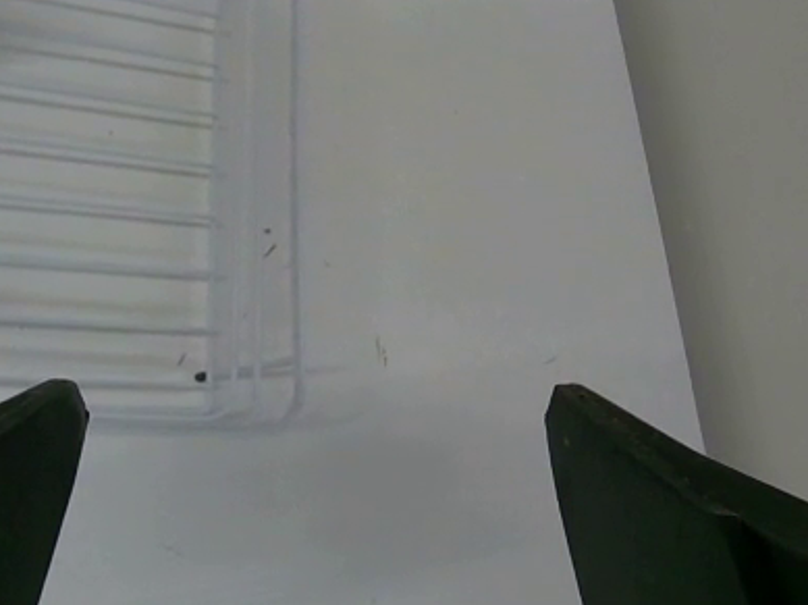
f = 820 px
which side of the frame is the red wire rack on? left side, but it's white/clear, not red
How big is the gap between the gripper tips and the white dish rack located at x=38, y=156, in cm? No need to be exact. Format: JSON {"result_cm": 33}
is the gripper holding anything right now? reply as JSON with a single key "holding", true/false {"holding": false}
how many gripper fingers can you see two
